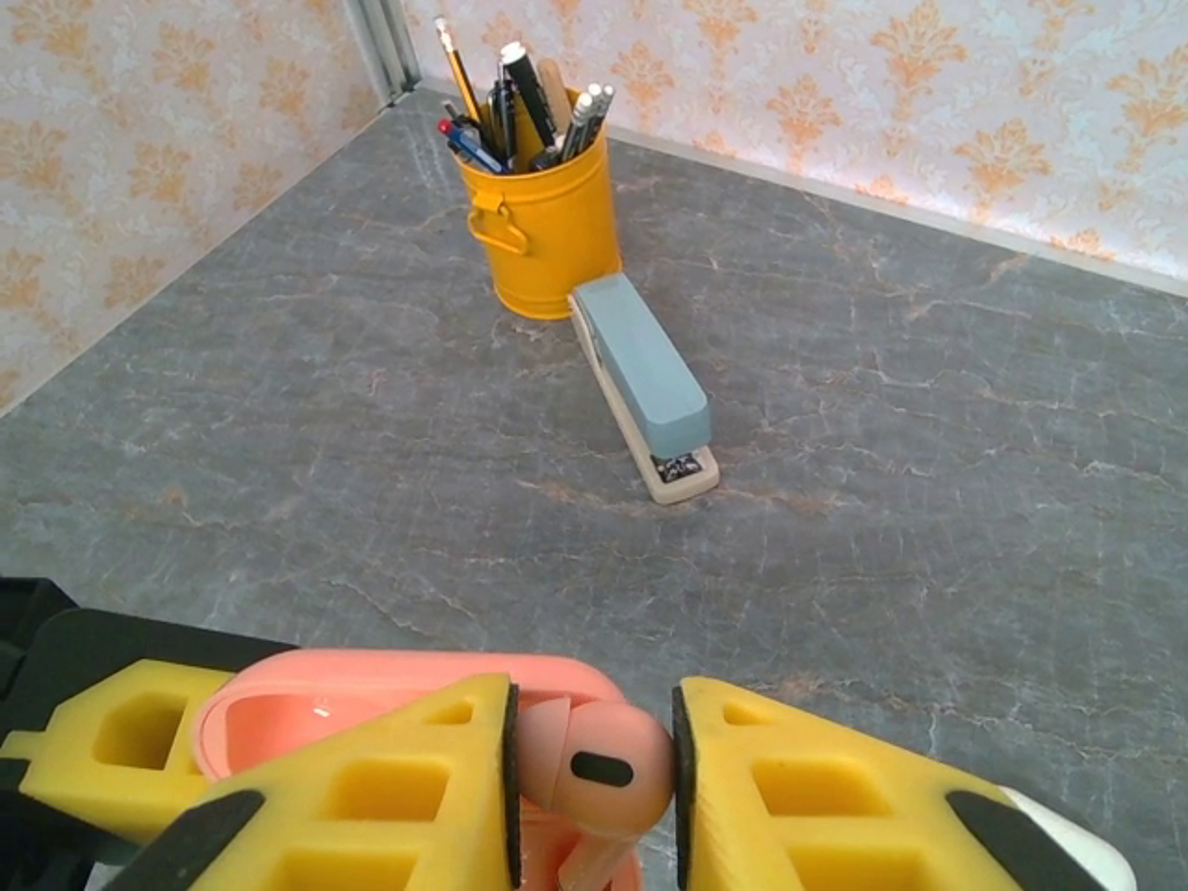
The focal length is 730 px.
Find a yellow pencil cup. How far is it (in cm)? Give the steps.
Position in the image: (542, 223)
Endpoints: (527, 116), (550, 319)
Apparent size = sqrt((550 - 527)**2 + (319 - 116)**2) = 204 px
Actual size ~ 12.8 cm
Distance = focal length * actual size / apparent size = 730 * 12.8 / 204 = 45.8 cm
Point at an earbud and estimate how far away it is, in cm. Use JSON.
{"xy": [596, 761], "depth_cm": 8.3}
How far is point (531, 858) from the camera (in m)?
0.094
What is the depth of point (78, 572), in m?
0.421
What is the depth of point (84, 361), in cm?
52.7
